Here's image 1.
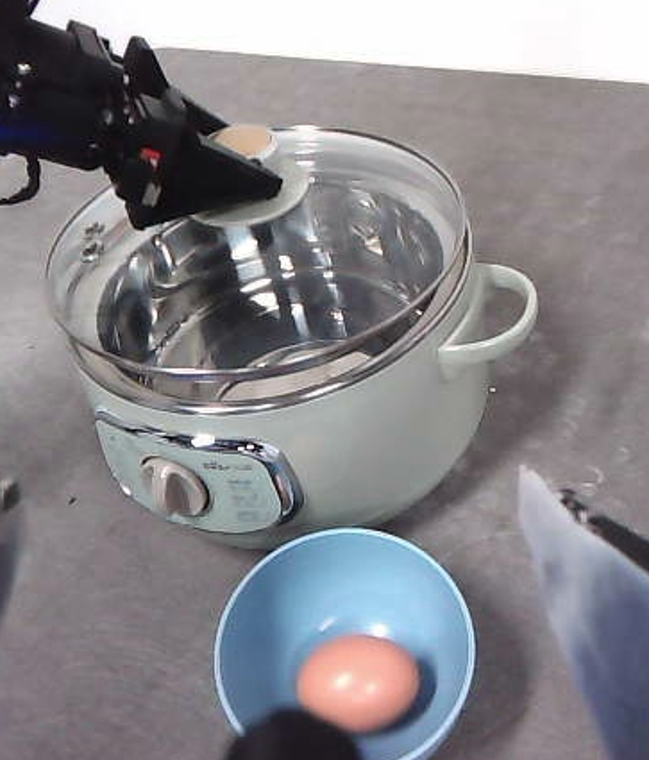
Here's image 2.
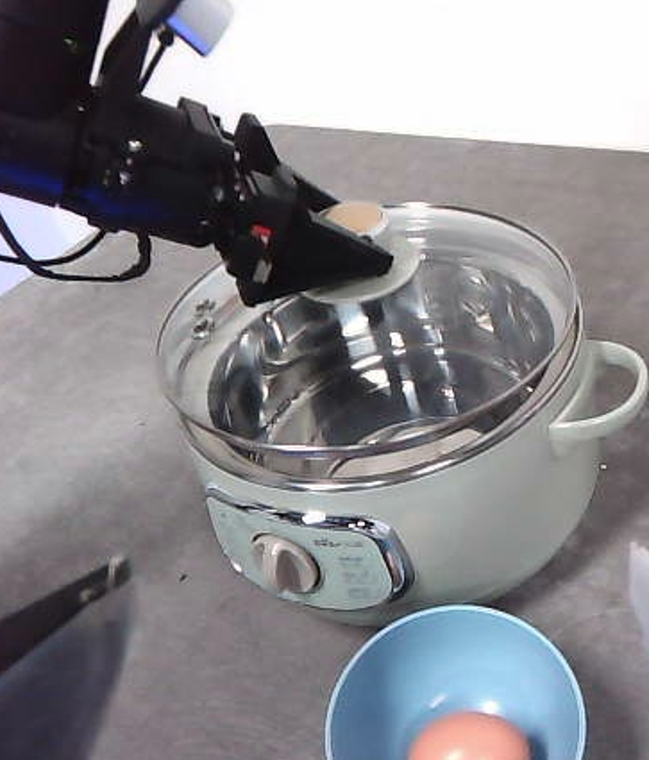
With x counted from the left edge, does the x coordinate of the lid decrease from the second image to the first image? yes
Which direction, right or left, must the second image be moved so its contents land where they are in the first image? left
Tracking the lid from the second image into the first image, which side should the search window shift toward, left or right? left
